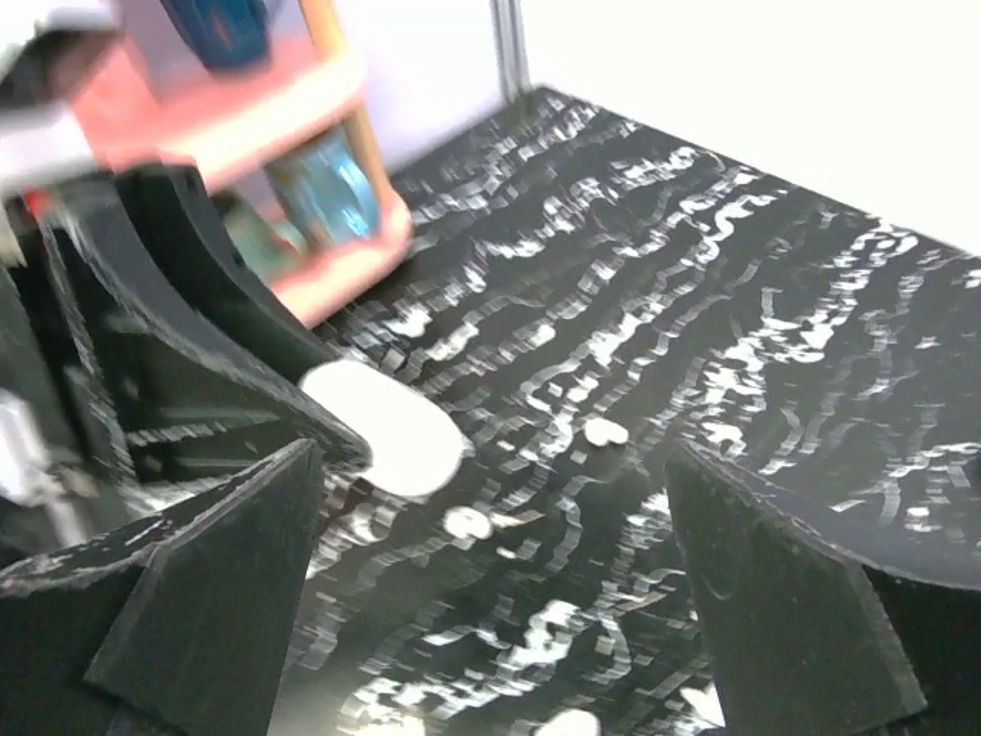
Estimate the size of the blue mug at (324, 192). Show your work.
Physical span: about 10.1 cm
Endpoints: (302, 148), (349, 240)
Span in pixels = sqrt((349 - 302)^2 + (240 - 148)^2) = 103 px
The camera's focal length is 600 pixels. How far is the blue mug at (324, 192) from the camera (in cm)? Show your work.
Depth = focal length * physical span / span in pixels = 600 * 10.1 / 103 = 58.8 cm
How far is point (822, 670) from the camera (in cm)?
7.7
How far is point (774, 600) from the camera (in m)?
0.09
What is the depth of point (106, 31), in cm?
17.9
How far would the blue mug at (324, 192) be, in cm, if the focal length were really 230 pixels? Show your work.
Depth = focal length * physical span / span in pixels = 230 * 10.1 / 103 = 22.6 cm
